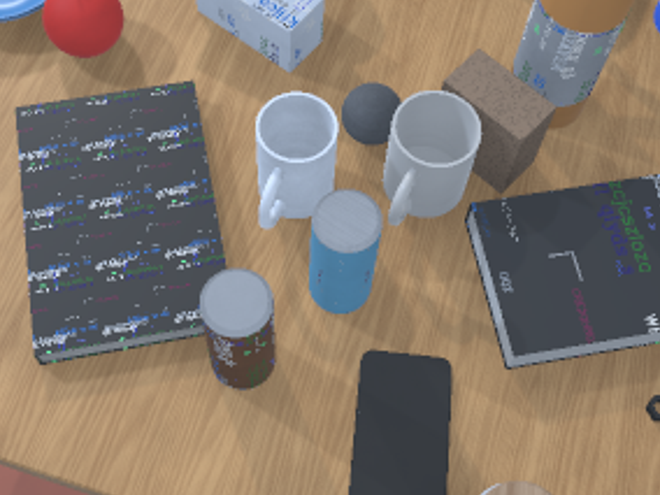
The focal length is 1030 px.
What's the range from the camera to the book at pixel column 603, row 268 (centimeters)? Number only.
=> 86.4
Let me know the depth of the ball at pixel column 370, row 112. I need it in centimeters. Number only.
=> 89.7
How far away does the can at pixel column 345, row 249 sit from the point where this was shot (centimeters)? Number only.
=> 75.5
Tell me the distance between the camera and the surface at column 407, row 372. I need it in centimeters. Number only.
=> 84.7
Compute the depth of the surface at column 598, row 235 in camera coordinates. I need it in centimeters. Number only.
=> 87.6
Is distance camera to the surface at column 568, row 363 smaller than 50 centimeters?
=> No.
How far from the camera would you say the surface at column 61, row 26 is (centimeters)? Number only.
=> 92.0
